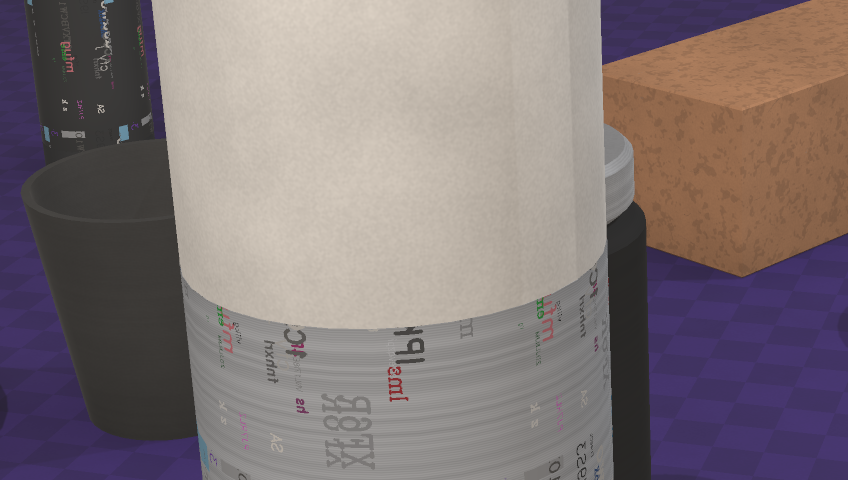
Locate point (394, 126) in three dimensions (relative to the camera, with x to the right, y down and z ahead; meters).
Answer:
(-0.005, -0.020, 0.366)

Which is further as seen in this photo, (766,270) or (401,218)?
(766,270)

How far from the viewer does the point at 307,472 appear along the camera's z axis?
15.56 inches

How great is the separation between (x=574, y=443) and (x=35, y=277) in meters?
0.475

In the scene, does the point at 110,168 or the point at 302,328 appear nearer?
the point at 302,328

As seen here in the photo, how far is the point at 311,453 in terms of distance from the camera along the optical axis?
39.3 centimetres

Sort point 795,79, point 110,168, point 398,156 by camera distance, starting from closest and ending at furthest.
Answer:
point 398,156
point 110,168
point 795,79

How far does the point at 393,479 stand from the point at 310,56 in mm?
85

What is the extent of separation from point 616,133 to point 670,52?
355 millimetres

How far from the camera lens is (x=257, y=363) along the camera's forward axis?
392 mm

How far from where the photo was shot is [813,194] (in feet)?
2.669

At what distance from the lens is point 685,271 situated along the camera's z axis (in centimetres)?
80.8

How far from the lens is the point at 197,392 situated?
0.418 metres

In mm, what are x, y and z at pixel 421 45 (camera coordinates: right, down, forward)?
(0, -35, 362)

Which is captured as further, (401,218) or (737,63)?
(737,63)

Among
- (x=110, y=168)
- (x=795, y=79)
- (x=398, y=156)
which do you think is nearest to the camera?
(x=398, y=156)

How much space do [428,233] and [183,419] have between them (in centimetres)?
33.2

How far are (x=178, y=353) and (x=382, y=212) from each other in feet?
1.038

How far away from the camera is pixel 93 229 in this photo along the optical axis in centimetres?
65.4

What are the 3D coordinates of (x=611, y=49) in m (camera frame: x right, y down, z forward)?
(0.102, -0.104, 1.112)

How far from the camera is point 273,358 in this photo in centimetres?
39.0

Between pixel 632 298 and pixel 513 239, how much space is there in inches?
4.61

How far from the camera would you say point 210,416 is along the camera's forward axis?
16.21 inches
